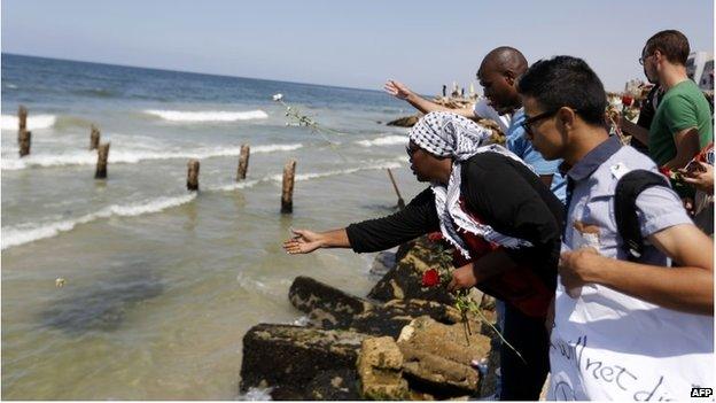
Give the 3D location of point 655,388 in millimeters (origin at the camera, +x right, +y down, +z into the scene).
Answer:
(913, 574, 1741)

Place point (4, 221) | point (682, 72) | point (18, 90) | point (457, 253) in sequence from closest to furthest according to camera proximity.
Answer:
point (457, 253) < point (682, 72) < point (4, 221) < point (18, 90)

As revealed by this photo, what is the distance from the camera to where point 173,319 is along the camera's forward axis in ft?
25.8

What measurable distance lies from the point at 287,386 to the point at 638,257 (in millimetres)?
4570

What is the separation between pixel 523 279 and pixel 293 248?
1.25m

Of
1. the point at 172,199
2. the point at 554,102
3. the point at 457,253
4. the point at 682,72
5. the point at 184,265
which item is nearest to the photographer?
the point at 554,102

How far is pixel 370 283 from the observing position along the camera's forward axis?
9.96m

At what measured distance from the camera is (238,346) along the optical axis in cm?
708

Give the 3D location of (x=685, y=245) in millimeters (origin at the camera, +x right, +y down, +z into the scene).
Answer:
(919, 122, 1593)

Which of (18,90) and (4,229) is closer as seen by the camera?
(4,229)

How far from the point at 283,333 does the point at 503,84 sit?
11.9ft

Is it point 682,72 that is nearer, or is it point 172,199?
point 682,72

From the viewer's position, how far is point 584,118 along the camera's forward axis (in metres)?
1.95

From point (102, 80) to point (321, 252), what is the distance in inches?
2667

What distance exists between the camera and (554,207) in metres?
2.53

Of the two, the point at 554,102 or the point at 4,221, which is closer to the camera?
the point at 554,102

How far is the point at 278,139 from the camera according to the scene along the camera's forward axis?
105ft

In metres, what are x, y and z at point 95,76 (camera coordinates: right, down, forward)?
(-36.12, -17.23, 78.19)

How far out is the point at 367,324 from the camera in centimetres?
675

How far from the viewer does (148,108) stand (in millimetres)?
44812

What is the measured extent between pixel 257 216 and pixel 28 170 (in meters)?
8.58

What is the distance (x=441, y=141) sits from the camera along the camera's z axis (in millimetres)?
2664

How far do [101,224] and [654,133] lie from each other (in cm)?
1174
